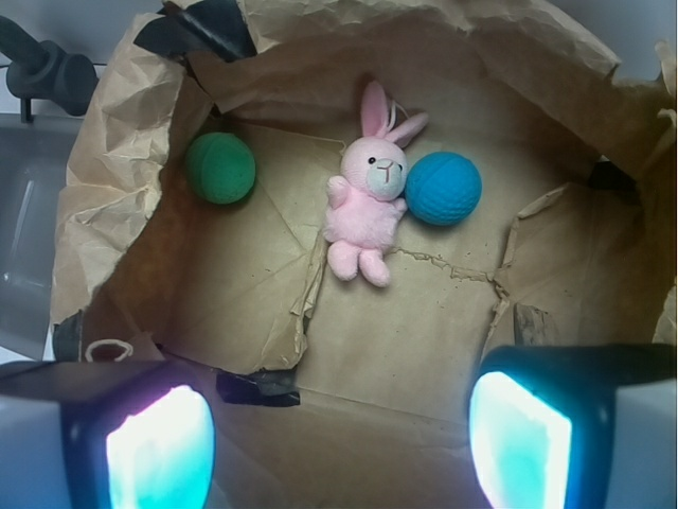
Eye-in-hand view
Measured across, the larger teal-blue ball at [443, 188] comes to 4.0 cm.
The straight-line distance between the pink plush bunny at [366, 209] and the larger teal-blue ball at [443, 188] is 4.2 cm.
